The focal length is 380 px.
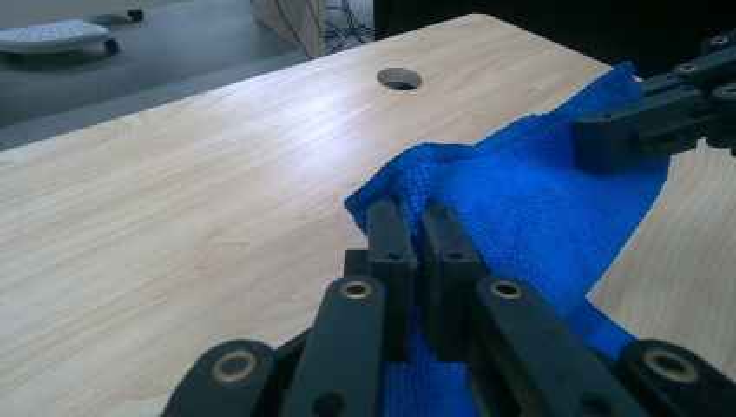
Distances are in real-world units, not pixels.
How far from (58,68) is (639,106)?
6.177ft

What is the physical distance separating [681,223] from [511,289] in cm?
30.0

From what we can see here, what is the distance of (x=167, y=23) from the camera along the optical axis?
1.77 meters

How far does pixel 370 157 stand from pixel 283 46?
5.277 ft

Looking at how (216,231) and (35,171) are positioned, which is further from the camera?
(35,171)

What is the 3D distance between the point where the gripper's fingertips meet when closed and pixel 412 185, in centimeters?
1.6

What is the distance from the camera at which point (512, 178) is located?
0.427 ft

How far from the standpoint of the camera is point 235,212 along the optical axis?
25.8cm

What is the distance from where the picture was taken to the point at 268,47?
168.5 cm

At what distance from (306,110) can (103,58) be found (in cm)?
161.4

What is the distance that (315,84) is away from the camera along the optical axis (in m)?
0.38

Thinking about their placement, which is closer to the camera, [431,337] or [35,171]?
[431,337]

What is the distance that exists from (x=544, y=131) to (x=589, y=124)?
1.6 cm

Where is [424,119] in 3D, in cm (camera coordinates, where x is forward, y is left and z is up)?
(35.4, -5.2, 8.4)

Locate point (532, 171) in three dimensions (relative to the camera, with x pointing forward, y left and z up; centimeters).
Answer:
(13.7, -6.0, 1.4)

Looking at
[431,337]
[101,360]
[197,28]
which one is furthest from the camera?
[197,28]

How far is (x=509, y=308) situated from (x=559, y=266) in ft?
0.21

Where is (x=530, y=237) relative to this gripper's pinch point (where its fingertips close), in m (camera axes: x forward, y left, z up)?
(0.003, -0.040, -0.001)

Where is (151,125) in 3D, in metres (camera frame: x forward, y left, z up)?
(0.317, 0.184, 0.070)

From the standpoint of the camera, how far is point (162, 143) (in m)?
0.30

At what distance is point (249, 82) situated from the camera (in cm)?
37.6

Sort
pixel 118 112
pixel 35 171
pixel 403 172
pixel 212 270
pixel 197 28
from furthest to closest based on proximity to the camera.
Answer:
1. pixel 197 28
2. pixel 118 112
3. pixel 35 171
4. pixel 212 270
5. pixel 403 172

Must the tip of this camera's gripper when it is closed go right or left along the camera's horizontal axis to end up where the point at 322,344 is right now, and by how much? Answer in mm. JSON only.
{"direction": "left", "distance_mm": 17}

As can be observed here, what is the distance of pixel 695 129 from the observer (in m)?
0.13

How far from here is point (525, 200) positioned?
0.12 m

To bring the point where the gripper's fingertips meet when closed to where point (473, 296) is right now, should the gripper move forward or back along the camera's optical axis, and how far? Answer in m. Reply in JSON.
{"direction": "back", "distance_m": 0.043}

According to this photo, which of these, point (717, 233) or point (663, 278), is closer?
point (663, 278)
